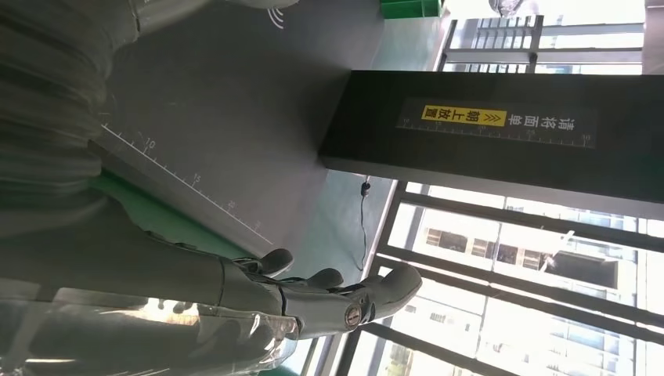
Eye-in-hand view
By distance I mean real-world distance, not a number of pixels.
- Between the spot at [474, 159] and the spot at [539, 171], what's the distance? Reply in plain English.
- Approximately 6.3 centimetres.
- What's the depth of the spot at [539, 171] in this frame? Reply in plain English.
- I'd say 33.9 centimetres.
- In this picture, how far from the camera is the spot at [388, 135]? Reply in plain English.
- 41.9 centimetres or so.
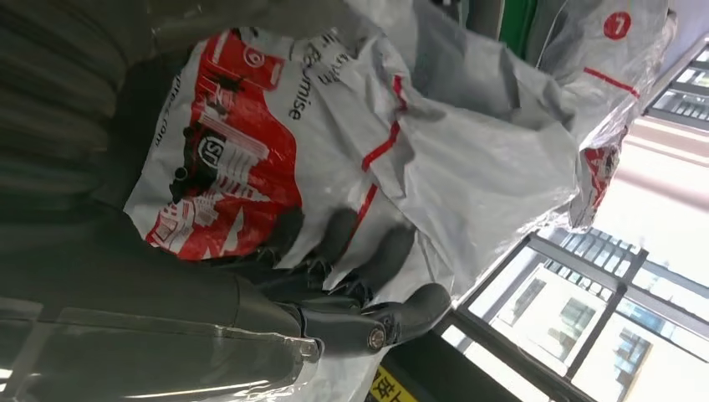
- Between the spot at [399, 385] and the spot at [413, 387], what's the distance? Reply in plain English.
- Approximately 1.1 centimetres.
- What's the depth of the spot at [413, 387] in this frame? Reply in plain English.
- I'd say 29.1 centimetres.
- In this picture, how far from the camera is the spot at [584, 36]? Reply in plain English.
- 27.9 centimetres or so.
